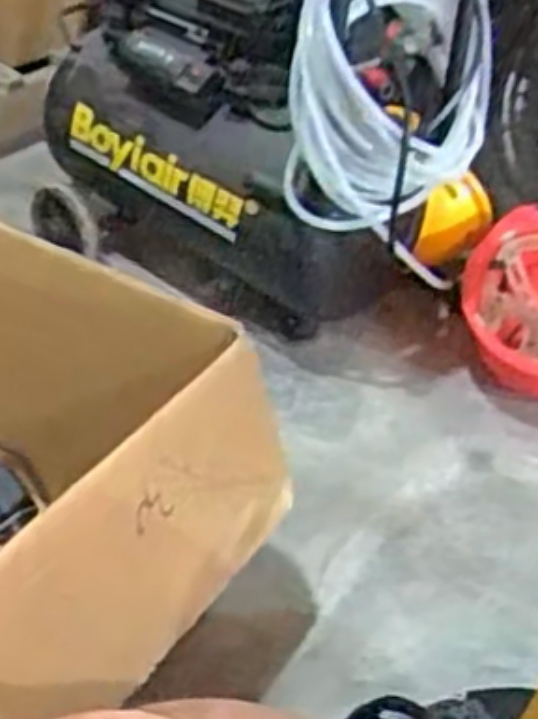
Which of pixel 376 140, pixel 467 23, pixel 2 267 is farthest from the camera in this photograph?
pixel 467 23

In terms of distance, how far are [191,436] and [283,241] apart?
1.656ft

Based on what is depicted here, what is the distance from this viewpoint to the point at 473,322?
124.2 centimetres

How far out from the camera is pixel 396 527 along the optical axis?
1098mm

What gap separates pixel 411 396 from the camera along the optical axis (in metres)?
1.268

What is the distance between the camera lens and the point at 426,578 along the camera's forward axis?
105.1 centimetres

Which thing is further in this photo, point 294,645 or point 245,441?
point 294,645

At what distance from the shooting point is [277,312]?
4.384ft

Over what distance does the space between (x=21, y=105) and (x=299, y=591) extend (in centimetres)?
89.2

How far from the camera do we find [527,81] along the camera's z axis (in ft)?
4.897

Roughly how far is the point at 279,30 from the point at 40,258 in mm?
407

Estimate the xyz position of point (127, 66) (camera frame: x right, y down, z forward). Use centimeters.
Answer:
(-16.9, -34.8, 132.4)

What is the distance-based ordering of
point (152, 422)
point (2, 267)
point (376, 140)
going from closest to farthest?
point (152, 422)
point (2, 267)
point (376, 140)

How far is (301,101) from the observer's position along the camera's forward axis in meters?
1.172

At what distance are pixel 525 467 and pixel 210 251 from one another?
43.5 centimetres

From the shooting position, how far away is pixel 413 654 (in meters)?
0.969

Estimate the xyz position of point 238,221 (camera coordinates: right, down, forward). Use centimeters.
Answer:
(-3.4, -14.7, 119.1)

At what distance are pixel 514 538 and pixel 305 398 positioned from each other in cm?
27.4

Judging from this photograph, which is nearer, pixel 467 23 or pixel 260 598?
pixel 260 598

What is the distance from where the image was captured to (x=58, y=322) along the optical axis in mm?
924

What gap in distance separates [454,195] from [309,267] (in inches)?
8.64

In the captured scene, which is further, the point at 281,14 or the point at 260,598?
the point at 281,14

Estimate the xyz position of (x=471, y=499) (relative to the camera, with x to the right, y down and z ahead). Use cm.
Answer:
(21.0, 14.6, 115.0)
